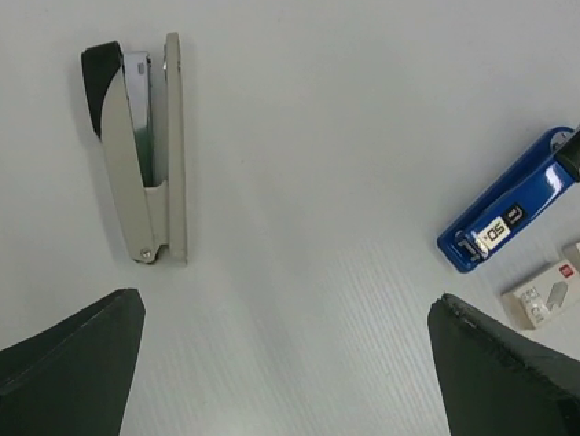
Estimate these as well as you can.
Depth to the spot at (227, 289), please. 34.9cm
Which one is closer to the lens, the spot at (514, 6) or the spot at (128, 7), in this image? the spot at (128, 7)
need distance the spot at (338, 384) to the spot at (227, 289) 9.6cm
